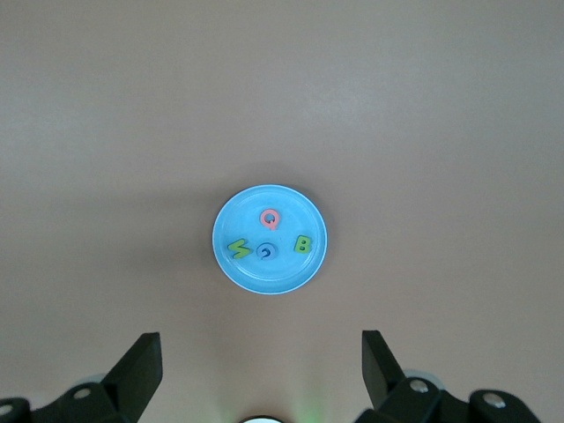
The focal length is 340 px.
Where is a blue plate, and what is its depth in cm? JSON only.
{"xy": [269, 238], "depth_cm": 60.9}
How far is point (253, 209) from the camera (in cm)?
59.7
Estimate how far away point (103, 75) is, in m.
0.555
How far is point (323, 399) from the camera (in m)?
0.684
